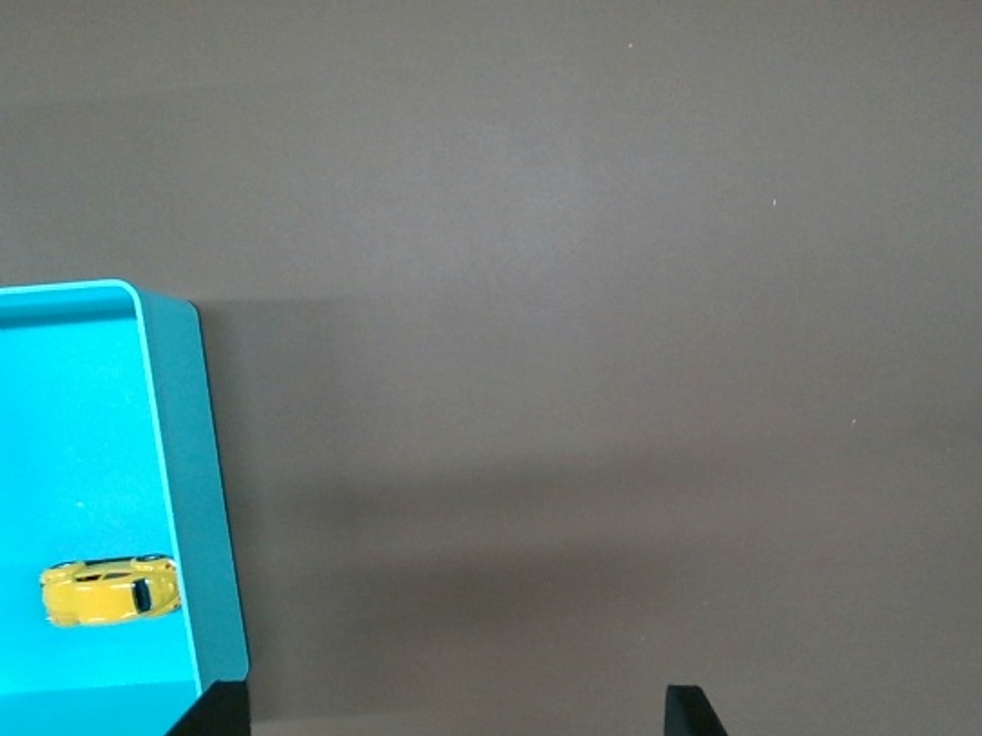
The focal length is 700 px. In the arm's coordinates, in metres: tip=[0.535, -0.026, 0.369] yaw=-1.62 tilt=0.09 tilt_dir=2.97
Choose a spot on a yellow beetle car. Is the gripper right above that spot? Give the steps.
Yellow beetle car: pixel (115, 588)
Where the gripper would land: (497, 424)
Offset right in the picture ≈ -0.283 m
Offset up in the picture ≈ -0.109 m
Picture right, in the arm's axes = (cos(yaw), sin(yaw)) = (cos(-1.62), sin(-1.62)) = (-0.049, -0.999)
Picture up, in the arm's axes = (-sin(yaw), cos(yaw)) = (0.999, -0.049)
Move = offset right · picture right + offset up · picture up = -0.283 · (-0.049, -0.999) + (-0.109) · (0.999, -0.049) = (-0.095, 0.288) m
Target = tip + move = (0.535, -0.026) + (-0.095, 0.288) = (0.440, 0.262) m
Length of the move = √((-0.095)² + 0.288²) = 0.303 m
Lined up (within 0.02 m)? 0.303 ≥ 0.02, so no
